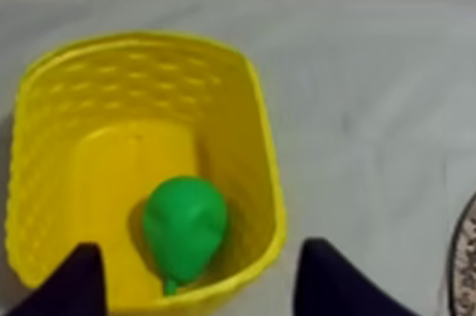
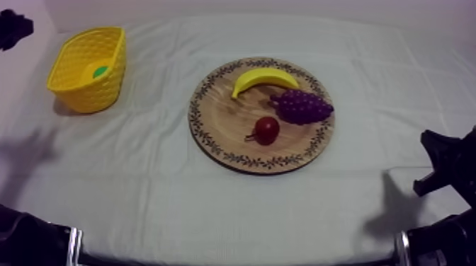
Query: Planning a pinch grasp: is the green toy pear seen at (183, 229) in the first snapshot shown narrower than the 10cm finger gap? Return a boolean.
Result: True
